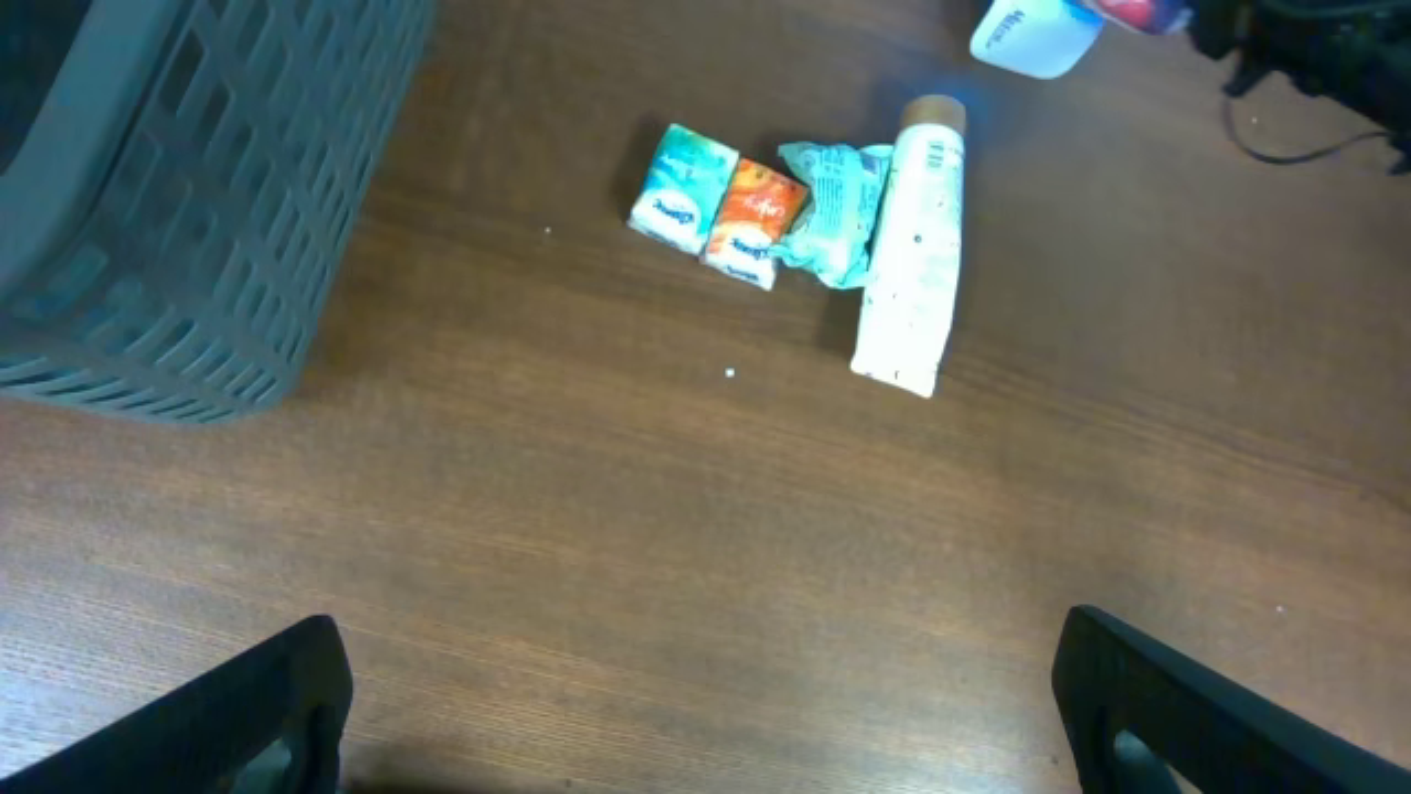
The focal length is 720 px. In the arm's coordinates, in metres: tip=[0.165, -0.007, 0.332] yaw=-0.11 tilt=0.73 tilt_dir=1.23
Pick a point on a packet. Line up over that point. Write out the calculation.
Packet: pixel (766, 197)
Spot straight below the gripper: (585, 596)
Gap right in the picture ≈ 0.101 m
Gap up in the picture ≈ 0.255 m
Picture right, in the arm's axes = (cos(yaw), sin(yaw)) = (cos(-0.11), sin(-0.11)) = (0.994, -0.110)
Picture up, in the arm's axes = (-sin(yaw), cos(yaw)) = (0.110, 0.994)
Move = gap right * picture right + gap up * picture up = 0.101 * (0.994, -0.110) + 0.255 * (0.110, 0.994) = (0.128, 0.242) m
Target = tip + move = (0.165, -0.007) + (0.128, 0.242) = (0.293, 0.235) m
Distance to move = sqrt(0.128^2 + 0.242^2) = 0.274 m
Lined up before moving (within 0.02 m)? 0.274 >= 0.02, so no
